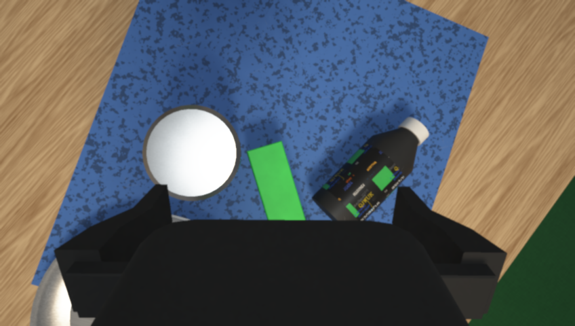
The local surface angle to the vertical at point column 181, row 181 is 90 deg.
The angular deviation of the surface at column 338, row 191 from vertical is 48 deg.
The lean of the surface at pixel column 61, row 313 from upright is 69 deg.
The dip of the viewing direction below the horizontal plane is 83 deg.
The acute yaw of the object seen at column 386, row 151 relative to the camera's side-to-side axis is 45 deg.
